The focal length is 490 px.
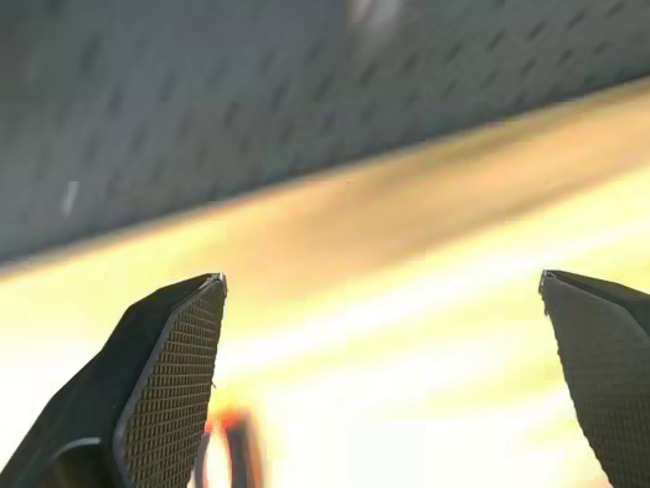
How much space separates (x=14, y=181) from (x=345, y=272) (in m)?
0.177

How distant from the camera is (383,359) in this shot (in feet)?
0.773

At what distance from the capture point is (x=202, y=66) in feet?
0.731

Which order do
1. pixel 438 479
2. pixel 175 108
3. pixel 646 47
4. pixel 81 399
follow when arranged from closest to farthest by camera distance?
pixel 81 399, pixel 438 479, pixel 175 108, pixel 646 47

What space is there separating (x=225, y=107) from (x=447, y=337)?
157 mm

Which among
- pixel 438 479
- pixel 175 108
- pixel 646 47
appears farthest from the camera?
pixel 646 47

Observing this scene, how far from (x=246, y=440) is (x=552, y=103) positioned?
261mm

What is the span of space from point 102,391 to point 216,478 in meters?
0.178

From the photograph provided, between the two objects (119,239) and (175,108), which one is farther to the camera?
(119,239)

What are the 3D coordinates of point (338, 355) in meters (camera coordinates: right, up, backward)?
(0.007, -0.055, -0.241)

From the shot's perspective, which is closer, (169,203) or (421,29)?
(421,29)

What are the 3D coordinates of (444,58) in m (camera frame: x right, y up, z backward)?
(0.062, 0.096, -0.249)

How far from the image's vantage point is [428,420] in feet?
0.711

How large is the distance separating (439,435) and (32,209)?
0.796 feet

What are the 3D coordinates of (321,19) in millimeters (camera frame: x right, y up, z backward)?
(-1, 100, -217)

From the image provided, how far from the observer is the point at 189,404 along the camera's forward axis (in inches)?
3.21

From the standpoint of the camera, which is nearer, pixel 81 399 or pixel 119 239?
pixel 81 399

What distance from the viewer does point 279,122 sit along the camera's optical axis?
0.261m

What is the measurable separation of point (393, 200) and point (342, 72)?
0.257 feet

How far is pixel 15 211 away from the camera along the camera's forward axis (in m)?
0.273

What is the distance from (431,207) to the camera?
276 millimetres

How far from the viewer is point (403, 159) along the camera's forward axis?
0.295m

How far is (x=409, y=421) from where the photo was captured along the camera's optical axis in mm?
218
